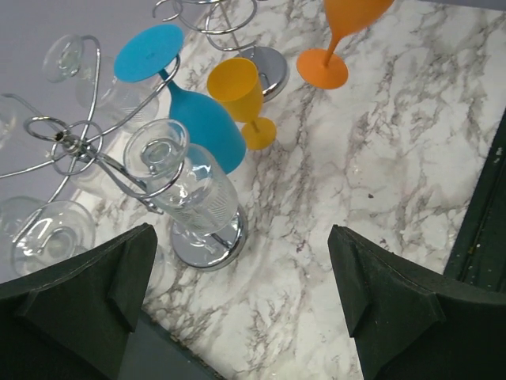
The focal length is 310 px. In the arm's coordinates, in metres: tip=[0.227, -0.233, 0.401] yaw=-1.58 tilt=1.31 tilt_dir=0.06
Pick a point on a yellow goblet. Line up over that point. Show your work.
Yellow goblet: at (234, 86)
Going straight down, the gripper lands at: (312, 304)
Error right in the picture ≈ -0.087 m
Error up in the picture ≈ 0.328 m
Picture right, in the arm's axes = (cos(yaw), sin(yaw)) = (cos(-1.58), sin(-1.58)) = (-0.009, -1.000)
Picture up, in the arm's axes = (-sin(yaw), cos(yaw)) = (1.000, -0.009)
Move = error right × picture right + error up × picture up = -0.087 × (-0.009, -1.000) + 0.328 × (1.000, -0.009) = (0.329, 0.084) m
New position = tip + move = (0.227, -0.233) + (0.329, 0.084) = (0.556, -0.149) m
Distance to move = √(0.329² + 0.084²) = 0.340 m
Lined up to begin with (within 0.02 m)? 0.340 ≥ 0.02, so no
